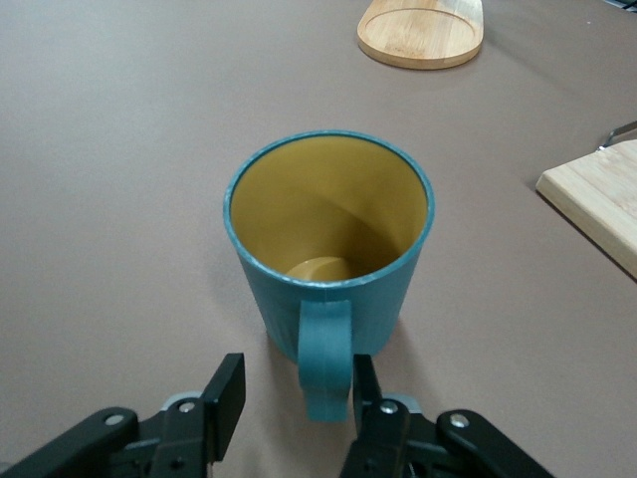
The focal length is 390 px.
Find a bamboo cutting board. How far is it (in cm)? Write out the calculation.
Location: (408, 34)
Edge pixels: (357, 34), (483, 34)
Size in pixels = 483 - 357 = 126 px
True size: about 13.6 cm
Distance from the camera = focal length * true size / size in pixels = 390 * 13.6 / 126 = 42.1 cm
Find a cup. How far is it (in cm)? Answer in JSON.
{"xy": [328, 209], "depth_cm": 21.3}
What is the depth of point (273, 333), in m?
0.19
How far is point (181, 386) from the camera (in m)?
0.20
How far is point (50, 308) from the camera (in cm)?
23.4
